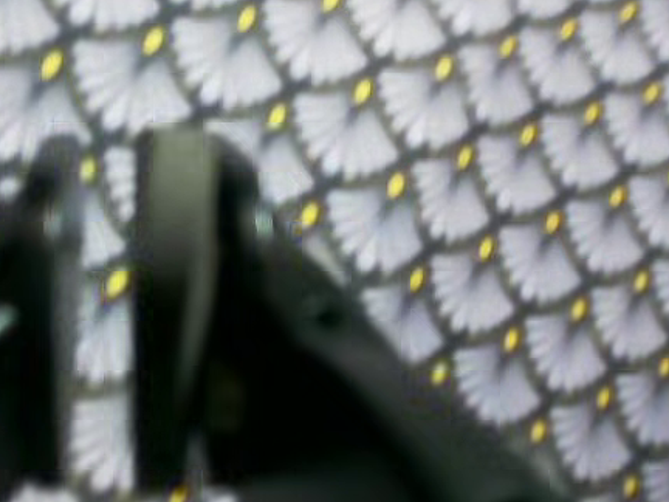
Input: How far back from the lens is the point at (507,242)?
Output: ~0.273 m
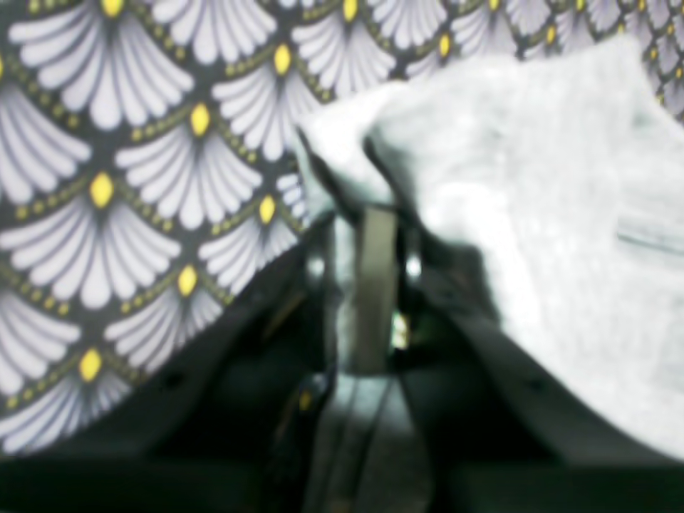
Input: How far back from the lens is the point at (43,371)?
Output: ~0.088 m
